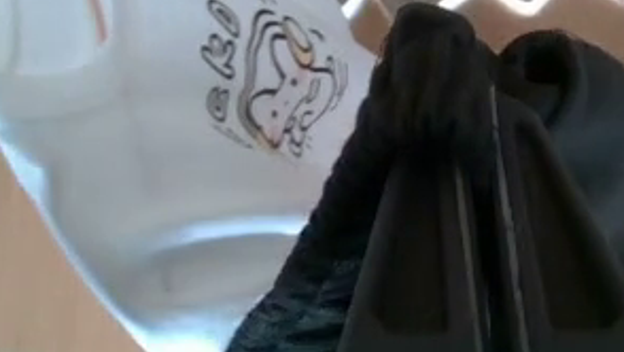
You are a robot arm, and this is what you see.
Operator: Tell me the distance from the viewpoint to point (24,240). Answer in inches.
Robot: 68.7
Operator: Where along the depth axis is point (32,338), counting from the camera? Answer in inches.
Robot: 66.7
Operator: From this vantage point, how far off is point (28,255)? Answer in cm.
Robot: 173.4
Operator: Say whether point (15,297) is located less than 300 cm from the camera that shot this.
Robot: yes
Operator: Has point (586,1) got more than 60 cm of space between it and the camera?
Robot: yes
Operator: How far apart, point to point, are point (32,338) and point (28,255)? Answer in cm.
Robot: 18.9
